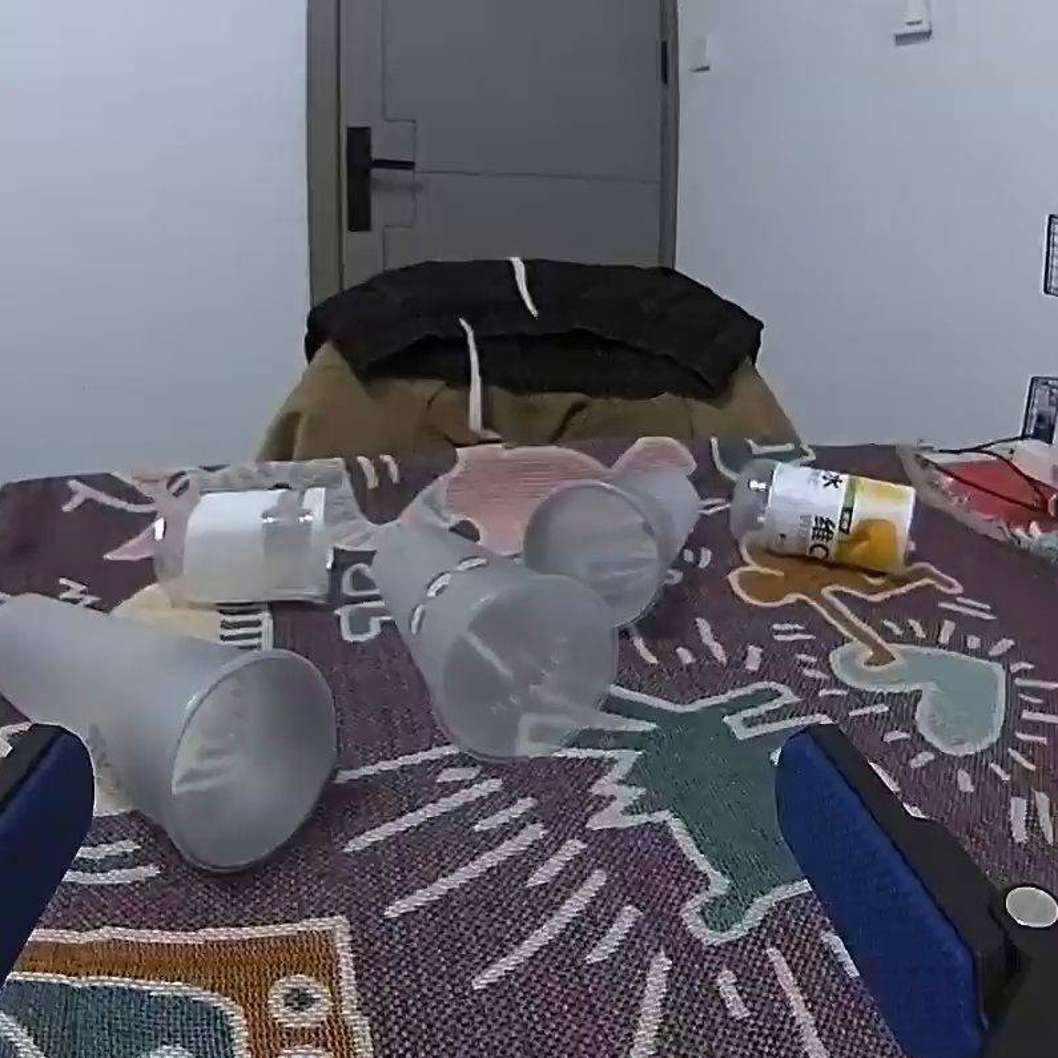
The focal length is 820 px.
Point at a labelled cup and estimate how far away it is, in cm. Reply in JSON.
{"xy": [610, 534], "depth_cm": 43.7}
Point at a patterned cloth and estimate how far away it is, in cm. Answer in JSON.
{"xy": [551, 1021], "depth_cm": 21.5}
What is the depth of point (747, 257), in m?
1.575
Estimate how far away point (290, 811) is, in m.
0.298
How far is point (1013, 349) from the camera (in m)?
0.919
